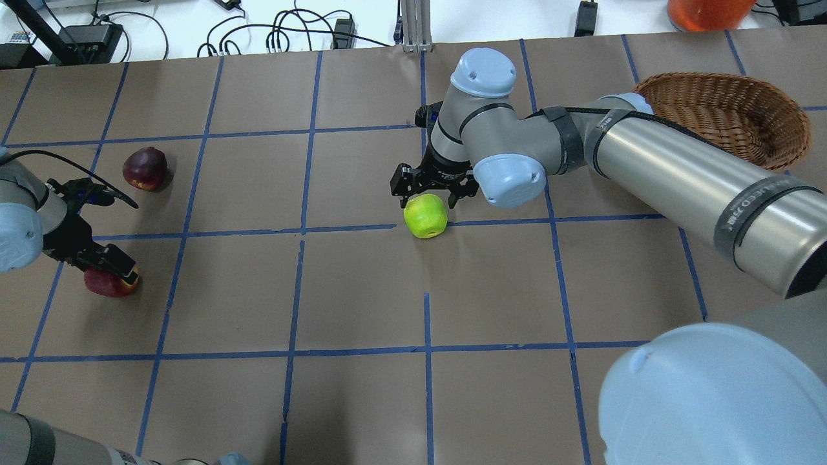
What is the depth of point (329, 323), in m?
0.810
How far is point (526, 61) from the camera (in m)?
1.038
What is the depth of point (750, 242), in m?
0.333
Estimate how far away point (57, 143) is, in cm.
103.0
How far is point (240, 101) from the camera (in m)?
1.040
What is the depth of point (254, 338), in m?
0.808
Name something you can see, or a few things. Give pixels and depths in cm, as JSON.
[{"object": "aluminium frame post", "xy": [415, 14], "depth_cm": 97.3}]
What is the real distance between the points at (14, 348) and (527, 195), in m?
0.951
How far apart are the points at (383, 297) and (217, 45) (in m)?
0.837
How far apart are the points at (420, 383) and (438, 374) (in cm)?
3.4
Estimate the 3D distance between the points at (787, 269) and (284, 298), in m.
0.733
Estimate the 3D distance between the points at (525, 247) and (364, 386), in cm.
38.9
